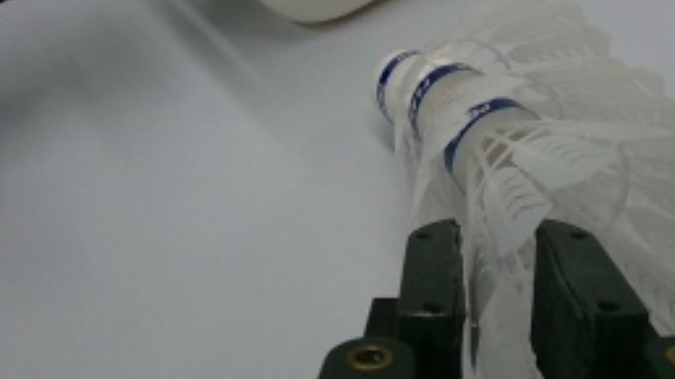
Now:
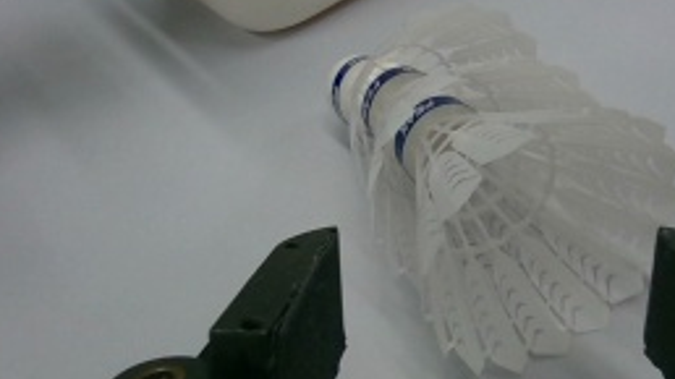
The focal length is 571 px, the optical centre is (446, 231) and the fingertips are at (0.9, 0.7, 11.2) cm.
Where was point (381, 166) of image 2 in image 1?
[430, 178]
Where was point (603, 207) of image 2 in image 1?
out of view
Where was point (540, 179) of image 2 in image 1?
[609, 195]
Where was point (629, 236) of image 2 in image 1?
out of view
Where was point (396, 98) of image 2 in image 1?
[449, 99]
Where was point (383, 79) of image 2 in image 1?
[434, 77]
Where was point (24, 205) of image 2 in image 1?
[60, 197]
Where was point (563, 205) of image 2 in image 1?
[636, 227]
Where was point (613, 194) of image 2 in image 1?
out of view
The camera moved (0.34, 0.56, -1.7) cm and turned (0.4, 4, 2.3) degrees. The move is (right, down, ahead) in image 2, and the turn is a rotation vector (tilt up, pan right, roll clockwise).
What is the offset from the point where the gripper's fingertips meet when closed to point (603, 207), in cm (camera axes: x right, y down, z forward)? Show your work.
Match in image 1: out of view, so can't triangulate
Depth ≈ 14.8 cm
Right of the camera = (x − centre x) × depth ÷ focal length = (603 − 446) × 14.8 ÷ 571 = 4.1 cm
Down from the camera = (y − centre y) × depth ÷ focal length = (207 − 231) × 14.8 ÷ 571 = -0.6 cm
Offset = (right, down, depth) − fingertips = (4.1, -0.6, 14.8) − (0.9, 0.7, 11.2) = (3.2, -1.3, 3.6) cm
Between the fingers? no
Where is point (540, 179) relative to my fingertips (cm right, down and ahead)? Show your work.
Match in image 1: (609, 195)
Lens distortion: small
Corrected for the turn = (609, 195) rotated by (-0.4, -4, -2.3) degrees = (565, 194)
Shift in x = 565 − 540 = 25 px
Pixels from centre = 565 − 446 = 119 px
Depth = (focal length × move right − pixels from centre × move ahead) ÷ shift = (571 × 0.34 − 119 × (-1.7)) ÷ 25 = (194.14 − (-202.3)) ÷ 25 = 396.44 ÷ 25 = 15.9 cm
Right of the camera = (x − centre x) × depth ÷ focal length = (540 − 446) × 15.9 ÷ 571 = 2.6 cm
Down from the camera = (y − centre y) × depth ÷ focal length = (179 − 231) × 15.9 ÷ 571 = -1.4 cm
Offset = (right, down, depth) − fingertips = (2.6, -1.4, 15.9) − (0.9, 0.7, 11.2) = (1.7, -2.1, 4.7) cm
Between the fingers? no
